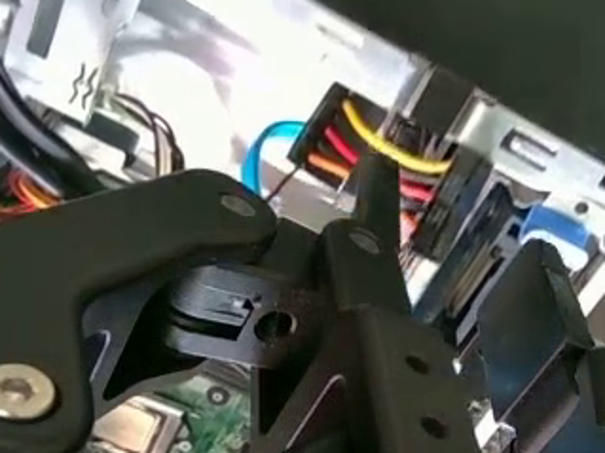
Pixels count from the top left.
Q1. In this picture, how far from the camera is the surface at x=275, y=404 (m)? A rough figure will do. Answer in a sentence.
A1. Relative to the camera, the surface at x=275, y=404 sits at a depth of 0.11 meters.

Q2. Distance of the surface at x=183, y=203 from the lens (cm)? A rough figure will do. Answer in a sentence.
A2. From where the picture was taken, the surface at x=183, y=203 is about 11 centimeters away.

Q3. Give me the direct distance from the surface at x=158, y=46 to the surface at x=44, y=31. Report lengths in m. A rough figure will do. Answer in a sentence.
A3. The surface at x=158, y=46 and the surface at x=44, y=31 sit about 0.07 meters from each other.

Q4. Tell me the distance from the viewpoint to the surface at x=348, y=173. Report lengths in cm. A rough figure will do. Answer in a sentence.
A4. The camera sees the surface at x=348, y=173 at a depth of 18 centimeters.

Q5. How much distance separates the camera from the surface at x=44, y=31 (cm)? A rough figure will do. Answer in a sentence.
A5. The estimated depth of the surface at x=44, y=31 from the camera is 28 centimeters.

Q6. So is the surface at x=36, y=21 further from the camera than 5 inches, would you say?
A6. Yes.

